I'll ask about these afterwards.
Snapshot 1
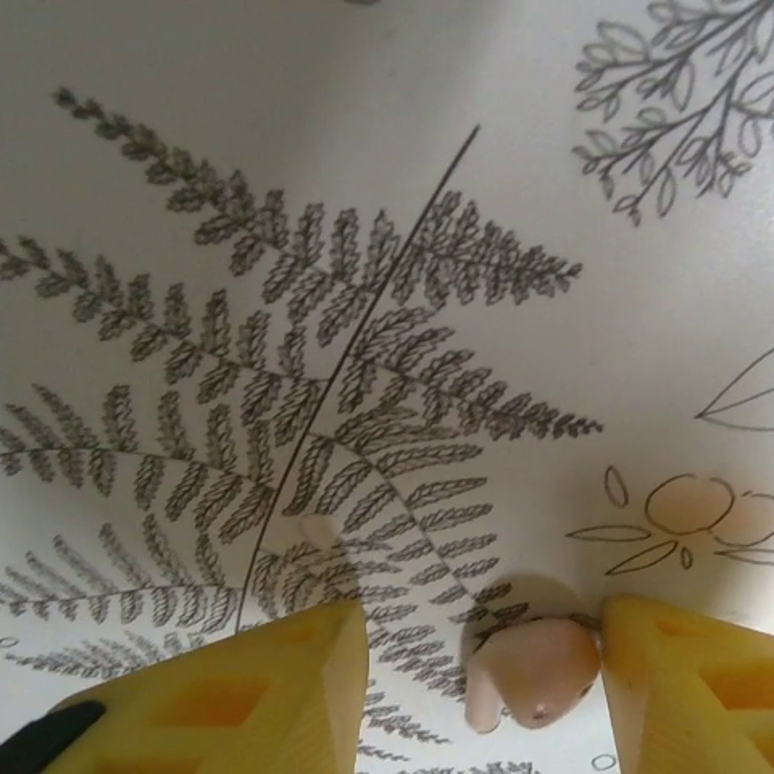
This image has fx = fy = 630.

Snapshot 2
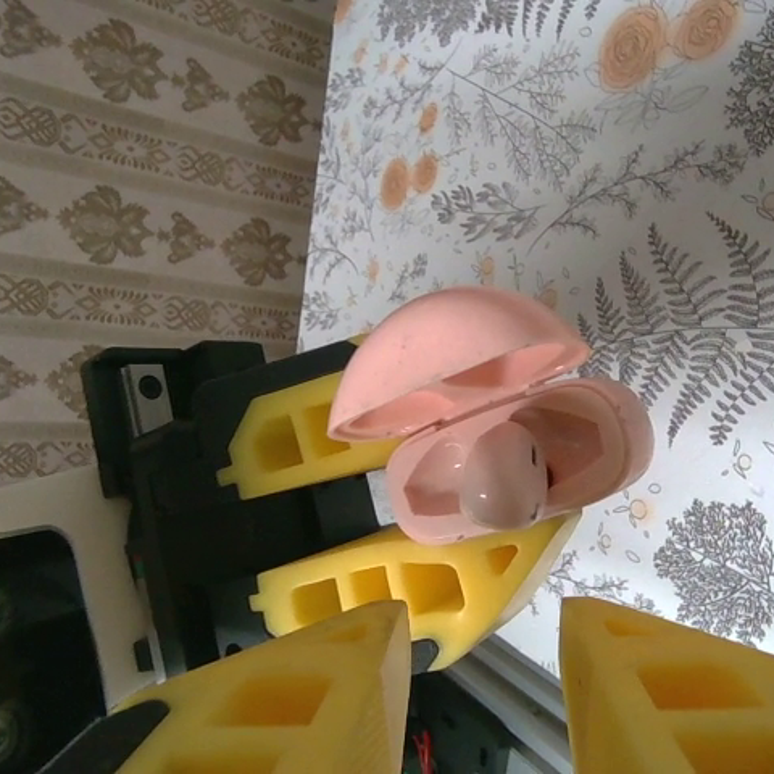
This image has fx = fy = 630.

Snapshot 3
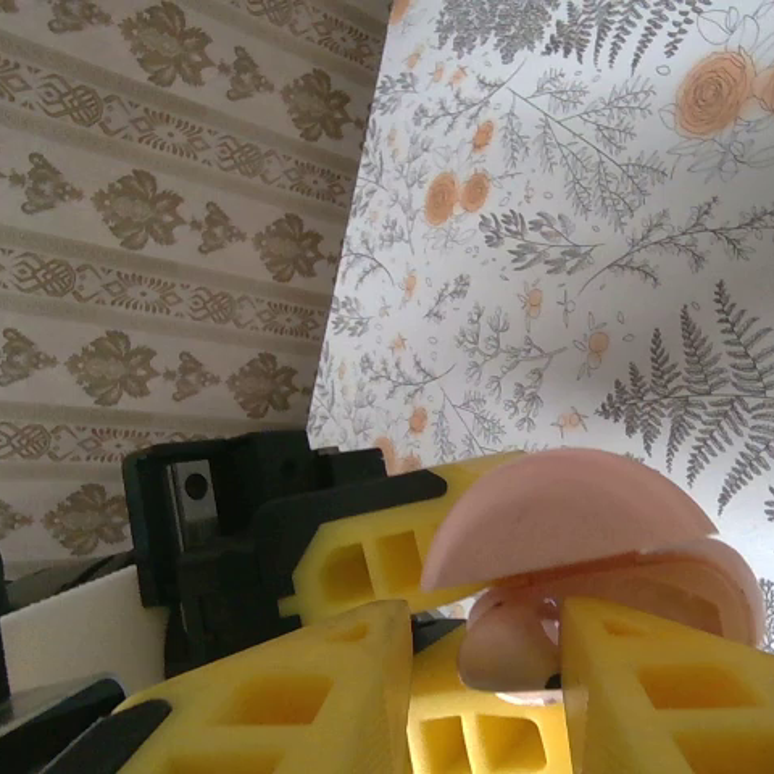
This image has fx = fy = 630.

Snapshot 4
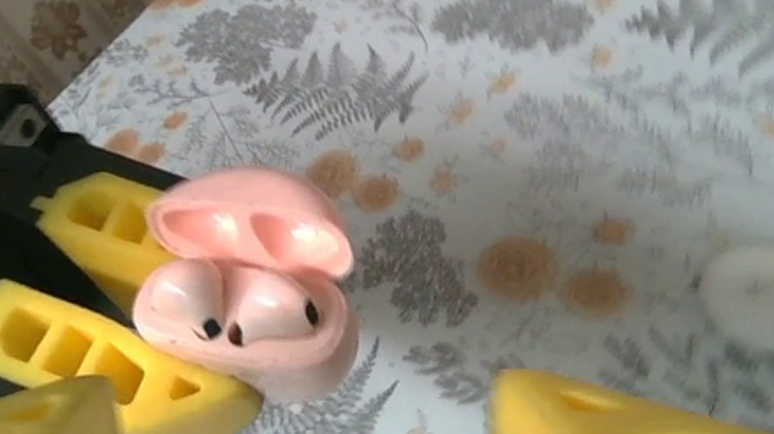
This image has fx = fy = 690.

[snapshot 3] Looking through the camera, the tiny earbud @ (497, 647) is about 0.095 m away.
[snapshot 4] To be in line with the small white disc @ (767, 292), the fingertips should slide 0.203 m right.
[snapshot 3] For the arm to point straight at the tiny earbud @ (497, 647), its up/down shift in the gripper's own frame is 0.004 m down.
